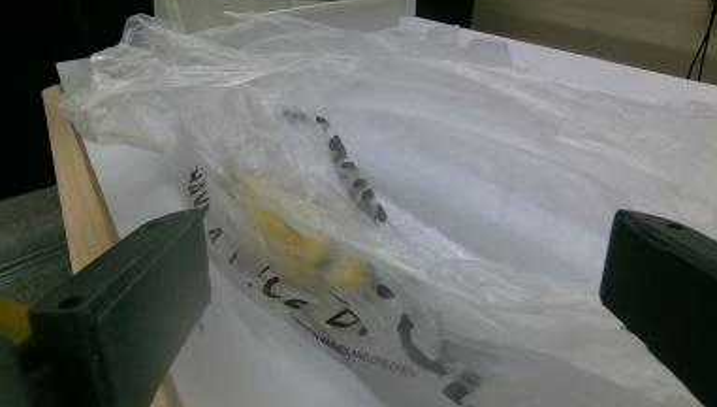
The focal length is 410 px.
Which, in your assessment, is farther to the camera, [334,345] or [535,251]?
[535,251]

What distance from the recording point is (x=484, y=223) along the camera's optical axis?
0.771 ft

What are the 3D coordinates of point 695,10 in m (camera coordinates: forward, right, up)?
(1.156, 0.984, 0.563)

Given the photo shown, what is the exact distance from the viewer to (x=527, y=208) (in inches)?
9.55

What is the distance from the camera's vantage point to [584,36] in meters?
1.41

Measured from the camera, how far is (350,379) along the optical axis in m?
0.16

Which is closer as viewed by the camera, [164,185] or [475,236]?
[475,236]

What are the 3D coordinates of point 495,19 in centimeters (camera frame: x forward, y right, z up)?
(163.9, 56.2, 75.0)

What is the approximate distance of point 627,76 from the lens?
406 mm

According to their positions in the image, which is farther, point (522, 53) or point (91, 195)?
point (522, 53)

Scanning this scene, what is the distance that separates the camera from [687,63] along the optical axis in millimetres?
1215

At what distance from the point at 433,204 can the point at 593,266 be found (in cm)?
9.2

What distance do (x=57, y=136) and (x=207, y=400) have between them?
33.7cm

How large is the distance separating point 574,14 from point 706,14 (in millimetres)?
377

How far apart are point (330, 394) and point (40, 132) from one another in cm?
157.5

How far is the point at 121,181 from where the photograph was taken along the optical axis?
0.28 m

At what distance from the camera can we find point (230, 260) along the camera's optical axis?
8.08 inches
